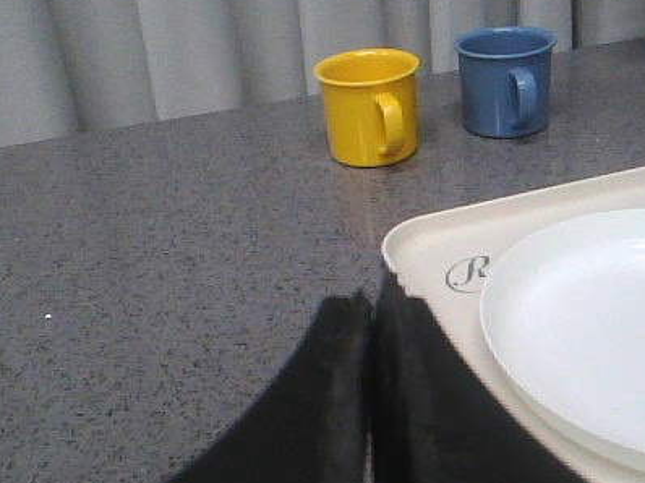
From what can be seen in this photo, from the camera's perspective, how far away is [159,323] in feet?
1.434

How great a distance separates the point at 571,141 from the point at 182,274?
0.300m

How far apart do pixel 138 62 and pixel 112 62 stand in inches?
0.84

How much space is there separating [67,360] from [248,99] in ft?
1.216

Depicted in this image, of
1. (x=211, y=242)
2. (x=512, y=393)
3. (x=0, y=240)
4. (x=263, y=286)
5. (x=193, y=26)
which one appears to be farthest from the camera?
(x=193, y=26)

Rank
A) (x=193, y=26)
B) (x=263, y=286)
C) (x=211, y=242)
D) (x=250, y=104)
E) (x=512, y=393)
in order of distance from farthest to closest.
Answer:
1. (x=250, y=104)
2. (x=193, y=26)
3. (x=211, y=242)
4. (x=263, y=286)
5. (x=512, y=393)

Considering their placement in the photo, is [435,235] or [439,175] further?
[439,175]

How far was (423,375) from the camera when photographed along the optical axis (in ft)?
0.311

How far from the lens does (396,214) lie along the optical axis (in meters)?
0.513

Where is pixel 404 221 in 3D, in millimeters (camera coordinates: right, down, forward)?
(52, -13, 504)

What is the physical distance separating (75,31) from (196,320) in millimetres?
353

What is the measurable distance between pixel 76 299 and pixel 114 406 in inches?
4.11

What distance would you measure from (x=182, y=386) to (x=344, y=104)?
0.253 meters

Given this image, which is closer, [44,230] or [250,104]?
[44,230]

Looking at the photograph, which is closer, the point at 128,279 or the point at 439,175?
the point at 128,279

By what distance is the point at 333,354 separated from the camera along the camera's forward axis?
10.1cm

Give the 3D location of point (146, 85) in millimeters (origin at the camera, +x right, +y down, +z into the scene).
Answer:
(-155, -138, 705)

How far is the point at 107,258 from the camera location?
50.7 cm

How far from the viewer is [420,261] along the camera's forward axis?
457 millimetres

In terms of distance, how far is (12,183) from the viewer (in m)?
0.629

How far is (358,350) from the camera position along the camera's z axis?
4.04 inches

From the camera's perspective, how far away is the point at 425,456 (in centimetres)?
7.8

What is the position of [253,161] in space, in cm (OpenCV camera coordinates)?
(-5.3, -6.2, 61.5)
